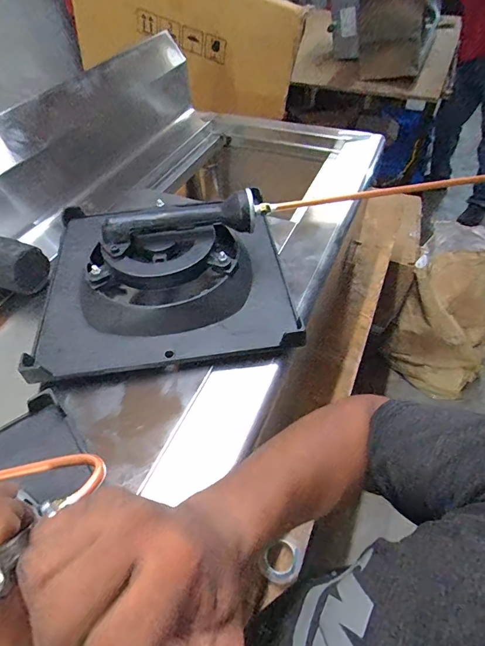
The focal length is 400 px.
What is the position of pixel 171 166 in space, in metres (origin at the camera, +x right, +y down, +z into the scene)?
(-0.169, -0.376, 0.951)

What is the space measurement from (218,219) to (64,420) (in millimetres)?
266

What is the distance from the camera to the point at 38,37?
47.87 inches

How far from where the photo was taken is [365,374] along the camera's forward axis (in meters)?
1.769

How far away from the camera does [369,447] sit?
340mm

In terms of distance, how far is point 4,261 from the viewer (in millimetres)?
475

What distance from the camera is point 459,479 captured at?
0.267 metres

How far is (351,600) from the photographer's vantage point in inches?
9.58

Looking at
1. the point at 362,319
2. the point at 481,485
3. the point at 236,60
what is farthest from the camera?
the point at 236,60

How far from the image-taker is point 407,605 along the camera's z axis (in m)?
0.210

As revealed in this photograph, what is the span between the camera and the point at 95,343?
1.438 ft

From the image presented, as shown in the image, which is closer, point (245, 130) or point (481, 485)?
point (481, 485)

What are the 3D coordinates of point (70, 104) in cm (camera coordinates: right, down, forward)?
(-27.6, -35.1, 63.5)

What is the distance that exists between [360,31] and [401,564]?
2.211m

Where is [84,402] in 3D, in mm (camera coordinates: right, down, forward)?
(-160, 80, 400)

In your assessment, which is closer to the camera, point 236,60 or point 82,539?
point 82,539

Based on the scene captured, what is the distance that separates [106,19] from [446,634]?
1.398m

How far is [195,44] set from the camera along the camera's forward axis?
1.062 metres

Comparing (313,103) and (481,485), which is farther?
(313,103)

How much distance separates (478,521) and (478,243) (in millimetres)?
1505

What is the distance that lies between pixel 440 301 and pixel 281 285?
43.17 inches

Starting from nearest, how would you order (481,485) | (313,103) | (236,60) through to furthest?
(481,485) → (236,60) → (313,103)

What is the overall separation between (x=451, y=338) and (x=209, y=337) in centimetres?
127.8
